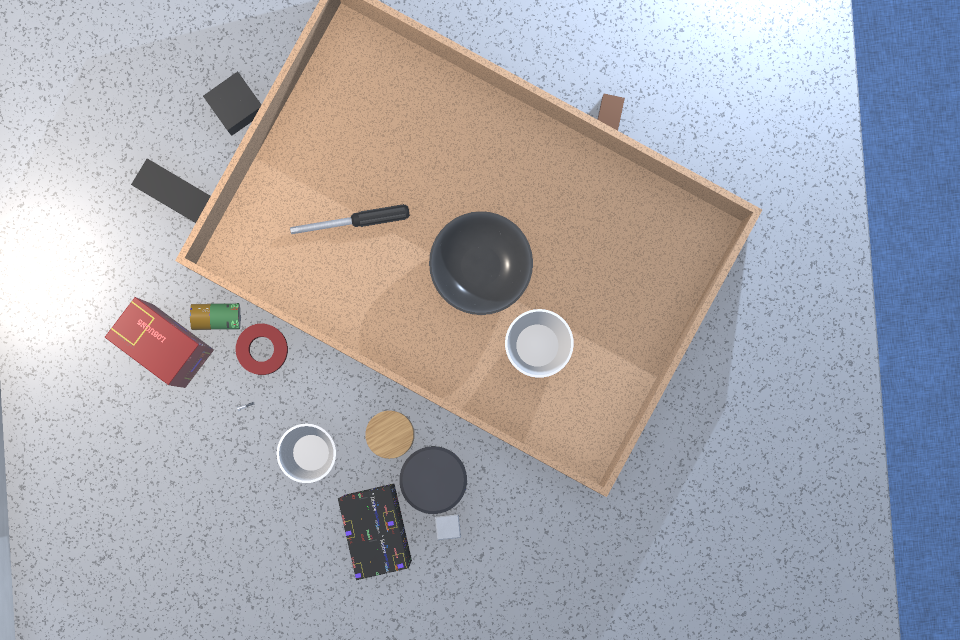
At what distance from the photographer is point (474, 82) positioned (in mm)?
2941

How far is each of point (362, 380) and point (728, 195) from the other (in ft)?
1.703

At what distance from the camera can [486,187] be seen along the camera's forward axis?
9.627ft

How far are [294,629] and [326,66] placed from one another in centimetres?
71.7

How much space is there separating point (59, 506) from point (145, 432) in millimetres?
143

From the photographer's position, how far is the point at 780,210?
9.640ft

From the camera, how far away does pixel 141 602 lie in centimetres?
290.9

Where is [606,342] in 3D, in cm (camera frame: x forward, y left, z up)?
(292.6, -16.1, -2.9)

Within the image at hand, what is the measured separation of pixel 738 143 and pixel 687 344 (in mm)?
298

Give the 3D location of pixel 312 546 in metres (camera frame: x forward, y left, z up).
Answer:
(2.913, 0.212, -0.287)

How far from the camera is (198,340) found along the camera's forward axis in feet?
9.361

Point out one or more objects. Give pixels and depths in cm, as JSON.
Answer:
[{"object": "can", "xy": [433, 480], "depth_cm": 288.4}, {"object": "bowl", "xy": [481, 263], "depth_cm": 292.5}]

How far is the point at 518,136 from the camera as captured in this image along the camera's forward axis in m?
2.938

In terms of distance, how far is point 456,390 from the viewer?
2921mm

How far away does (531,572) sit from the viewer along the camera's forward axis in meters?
2.914
